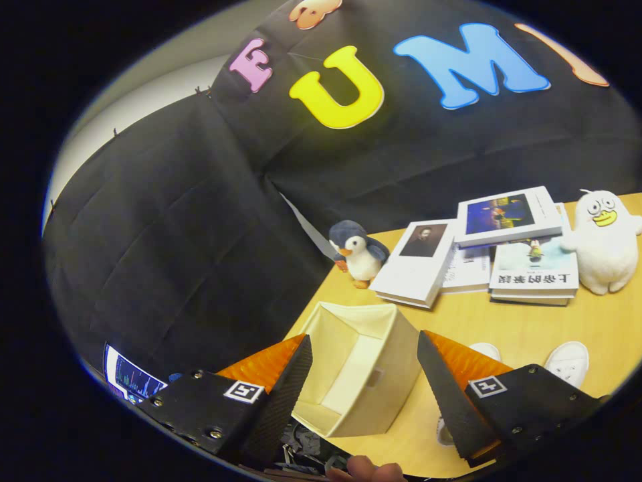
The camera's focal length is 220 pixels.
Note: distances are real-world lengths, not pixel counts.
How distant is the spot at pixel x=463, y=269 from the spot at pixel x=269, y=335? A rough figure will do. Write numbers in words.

one hundred five centimetres

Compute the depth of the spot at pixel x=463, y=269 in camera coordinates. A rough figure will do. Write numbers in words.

forty-two centimetres

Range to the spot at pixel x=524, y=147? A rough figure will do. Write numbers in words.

thirty-five centimetres

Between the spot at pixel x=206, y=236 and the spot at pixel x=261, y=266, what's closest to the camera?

the spot at pixel x=206, y=236

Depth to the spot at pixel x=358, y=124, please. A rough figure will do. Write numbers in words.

sixty-five centimetres

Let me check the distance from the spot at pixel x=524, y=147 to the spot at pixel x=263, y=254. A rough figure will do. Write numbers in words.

one hundred twenty-five centimetres

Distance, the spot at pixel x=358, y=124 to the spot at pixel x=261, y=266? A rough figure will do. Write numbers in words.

ninety-one centimetres

